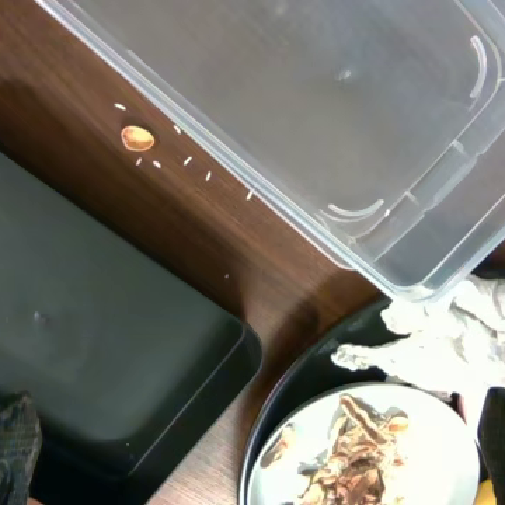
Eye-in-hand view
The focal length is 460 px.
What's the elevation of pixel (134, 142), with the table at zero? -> 0.0 centimeters
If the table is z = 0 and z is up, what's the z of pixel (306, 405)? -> 1.8 centimeters
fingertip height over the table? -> 23.0 centimeters
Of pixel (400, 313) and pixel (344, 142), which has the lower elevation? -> Pixel (344, 142)
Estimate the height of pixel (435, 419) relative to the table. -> 1.6 centimeters
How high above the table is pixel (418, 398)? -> 1.8 centimeters
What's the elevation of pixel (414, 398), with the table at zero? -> 1.7 centimeters
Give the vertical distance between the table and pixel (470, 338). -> 3.6 centimeters
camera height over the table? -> 31.5 centimeters
